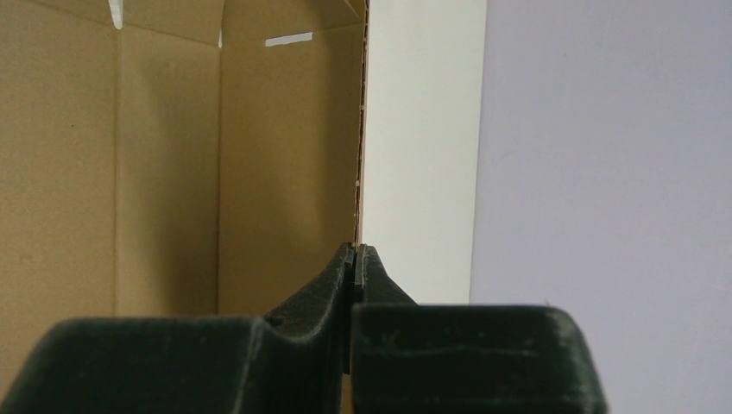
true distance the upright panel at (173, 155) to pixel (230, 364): 19.5 centimeters.
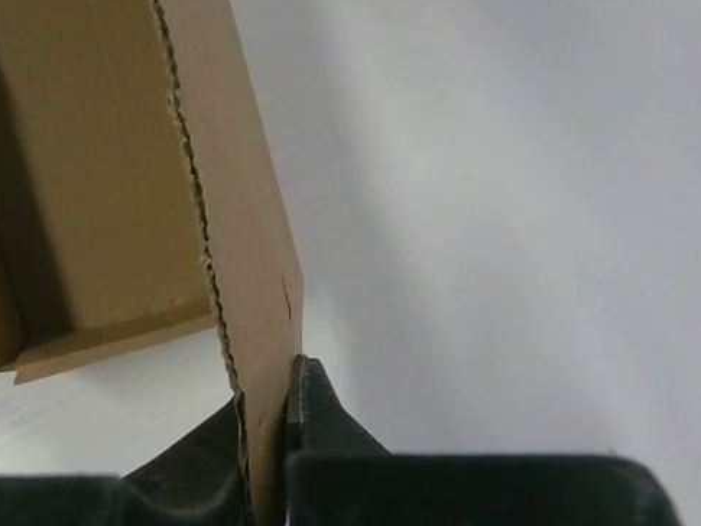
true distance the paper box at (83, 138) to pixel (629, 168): 26.0 centimeters.
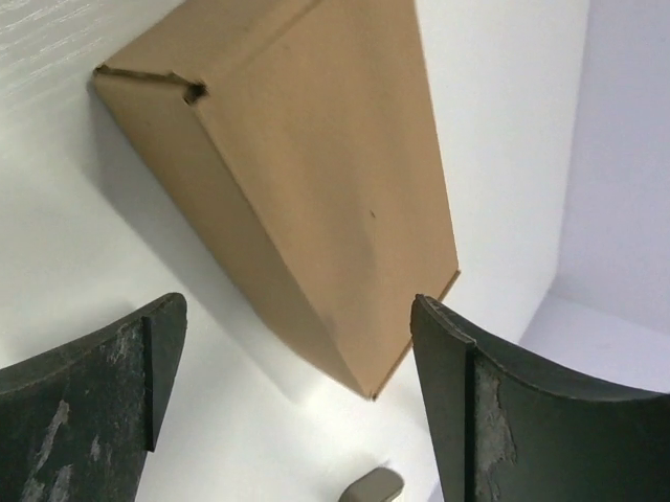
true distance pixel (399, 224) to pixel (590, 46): 44.1 centimeters.
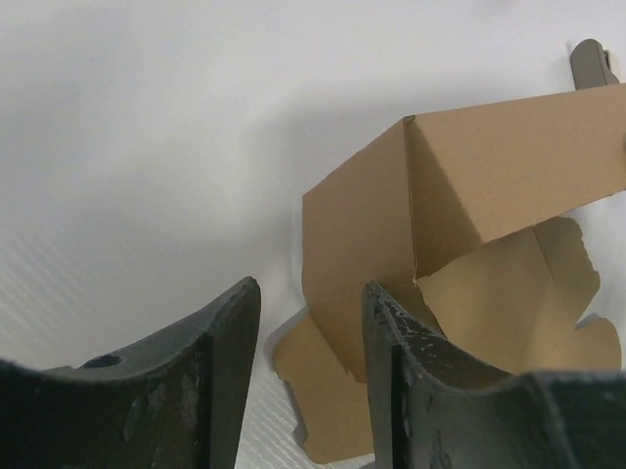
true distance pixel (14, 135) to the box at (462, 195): 18.1 centimeters.
